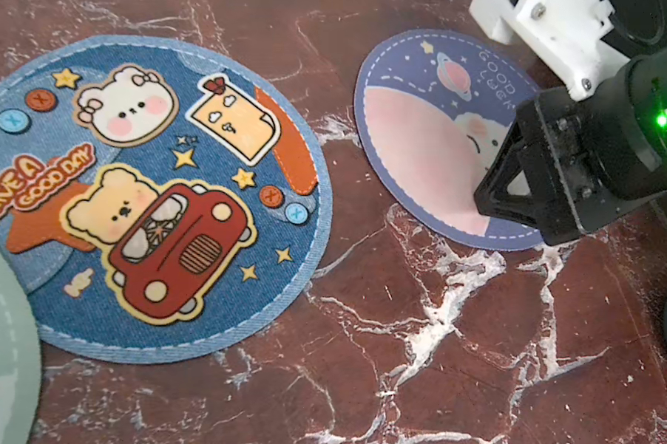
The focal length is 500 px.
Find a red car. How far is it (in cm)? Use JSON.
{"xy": [172, 255], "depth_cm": 24.8}
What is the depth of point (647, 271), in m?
0.37
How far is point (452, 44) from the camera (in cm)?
39.1
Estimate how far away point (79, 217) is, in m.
0.24
